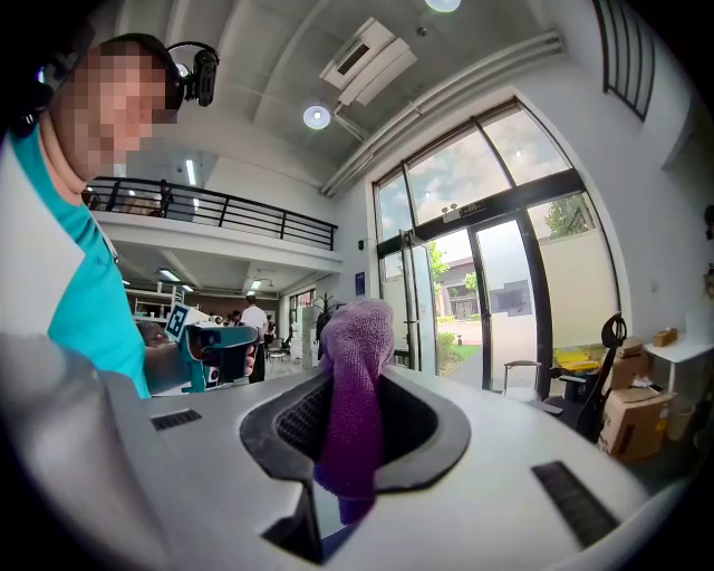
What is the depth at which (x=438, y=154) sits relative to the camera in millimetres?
2704

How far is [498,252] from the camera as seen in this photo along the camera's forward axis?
1.900 meters

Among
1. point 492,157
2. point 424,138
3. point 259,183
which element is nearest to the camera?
point 492,157

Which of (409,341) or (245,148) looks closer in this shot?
(409,341)

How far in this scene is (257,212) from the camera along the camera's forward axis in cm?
321.0

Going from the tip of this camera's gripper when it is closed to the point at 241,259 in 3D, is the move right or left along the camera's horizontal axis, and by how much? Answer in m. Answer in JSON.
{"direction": "left", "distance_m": 2.226}

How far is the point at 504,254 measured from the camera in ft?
5.977

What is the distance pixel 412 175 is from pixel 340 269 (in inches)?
108.44

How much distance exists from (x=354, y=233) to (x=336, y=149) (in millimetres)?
2773

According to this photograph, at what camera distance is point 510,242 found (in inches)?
69.55

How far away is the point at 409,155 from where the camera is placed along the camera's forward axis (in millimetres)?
3143

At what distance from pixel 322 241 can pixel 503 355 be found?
4.361m

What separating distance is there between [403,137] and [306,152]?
2.951 meters

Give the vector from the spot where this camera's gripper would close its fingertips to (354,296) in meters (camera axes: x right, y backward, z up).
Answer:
(-0.082, -3.572, -0.224)

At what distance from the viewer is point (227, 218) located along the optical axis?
285.4 cm

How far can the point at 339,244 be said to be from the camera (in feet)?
14.262

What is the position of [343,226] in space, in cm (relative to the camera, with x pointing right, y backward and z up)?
(-40.2, -429.9, 149.6)

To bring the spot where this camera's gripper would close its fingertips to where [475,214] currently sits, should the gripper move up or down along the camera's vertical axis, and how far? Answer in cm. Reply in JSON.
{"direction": "up", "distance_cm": 106.3}

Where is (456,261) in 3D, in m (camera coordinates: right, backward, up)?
(1.563, -2.438, 0.350)

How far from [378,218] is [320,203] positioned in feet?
5.992

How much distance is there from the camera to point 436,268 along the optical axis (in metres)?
2.709

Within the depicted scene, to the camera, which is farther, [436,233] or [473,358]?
[436,233]

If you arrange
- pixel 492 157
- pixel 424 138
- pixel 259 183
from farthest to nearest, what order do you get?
pixel 259 183 > pixel 424 138 > pixel 492 157

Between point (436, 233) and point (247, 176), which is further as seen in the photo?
point (247, 176)

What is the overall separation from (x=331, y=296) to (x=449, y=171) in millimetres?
3869

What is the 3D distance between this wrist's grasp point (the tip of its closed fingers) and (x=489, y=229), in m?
2.809

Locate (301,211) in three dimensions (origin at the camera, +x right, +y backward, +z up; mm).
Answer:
(-1452, -4013, 1859)
